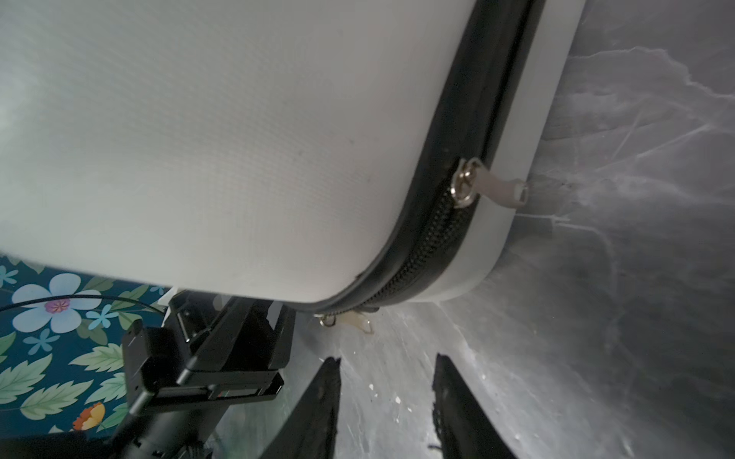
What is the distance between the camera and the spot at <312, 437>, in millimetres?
Around 65 millimeters.
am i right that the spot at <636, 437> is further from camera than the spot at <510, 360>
nope
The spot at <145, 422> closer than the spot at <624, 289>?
nope
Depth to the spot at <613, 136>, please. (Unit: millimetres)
Around 152 millimeters.
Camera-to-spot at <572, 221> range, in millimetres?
Roughly 155 millimeters from the viewpoint.
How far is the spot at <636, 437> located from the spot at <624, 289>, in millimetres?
roughly 63 millimeters
